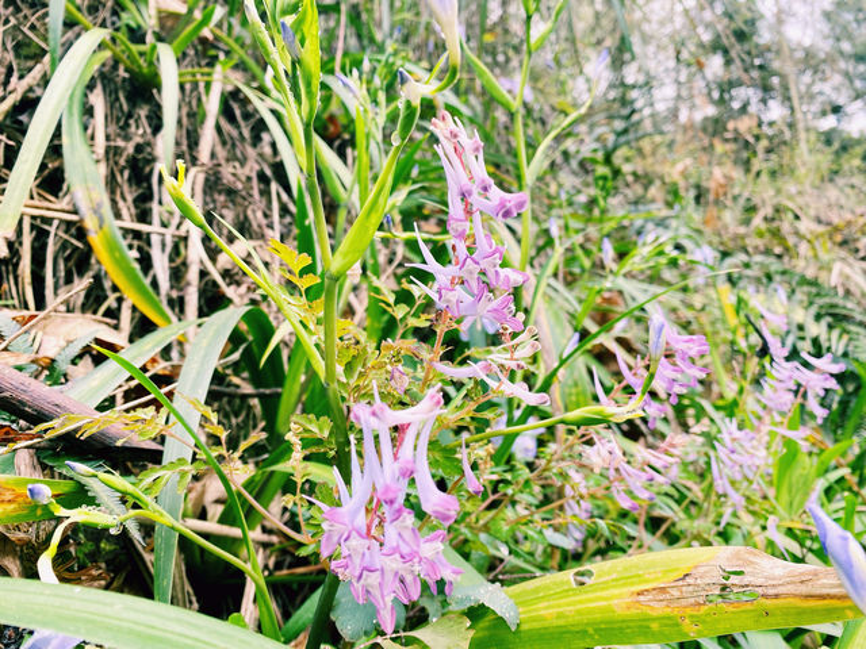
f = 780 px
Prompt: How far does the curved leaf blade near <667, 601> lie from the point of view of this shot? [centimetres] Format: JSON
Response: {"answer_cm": 25.2}

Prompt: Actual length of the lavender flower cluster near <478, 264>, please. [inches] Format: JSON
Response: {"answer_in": 3.7}

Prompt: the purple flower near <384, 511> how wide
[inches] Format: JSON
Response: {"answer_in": 1.6}

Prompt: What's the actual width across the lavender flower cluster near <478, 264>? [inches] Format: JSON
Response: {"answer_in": 1.5}

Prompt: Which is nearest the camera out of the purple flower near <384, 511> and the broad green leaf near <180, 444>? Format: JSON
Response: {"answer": "purple flower"}

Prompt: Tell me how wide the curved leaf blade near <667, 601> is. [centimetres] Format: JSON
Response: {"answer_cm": 2.9}

